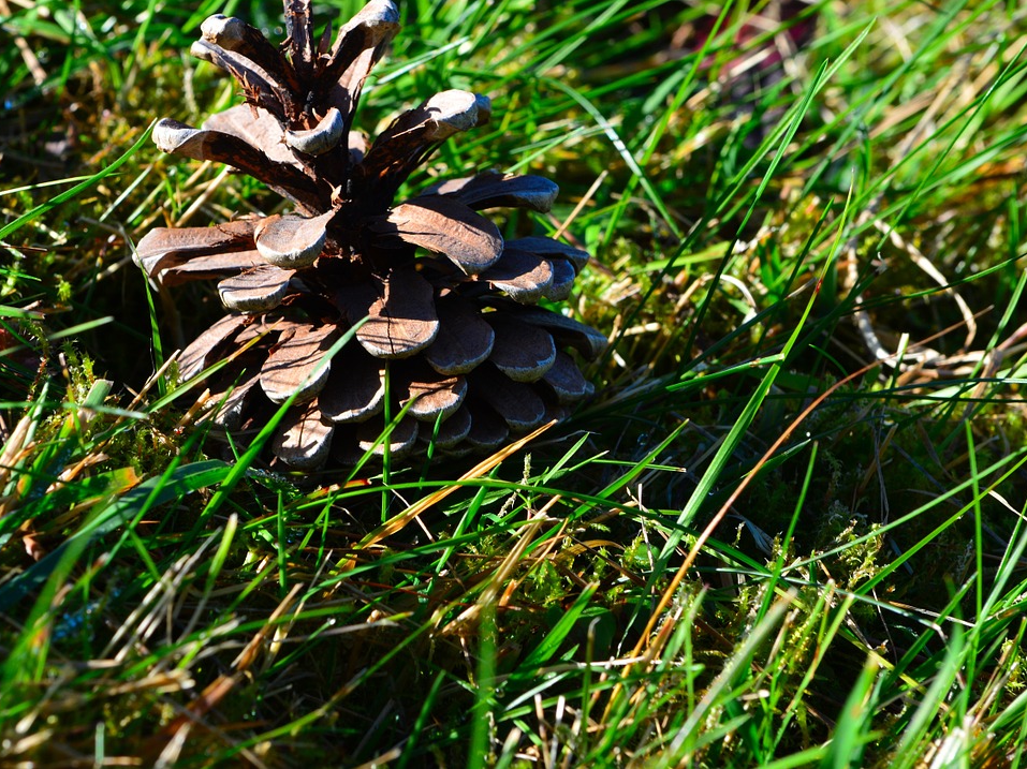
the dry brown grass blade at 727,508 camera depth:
199 mm.
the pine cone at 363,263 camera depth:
216 mm.
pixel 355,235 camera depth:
215 mm.
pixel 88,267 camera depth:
237 mm.
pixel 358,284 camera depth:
216 mm.
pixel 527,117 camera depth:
263 mm.
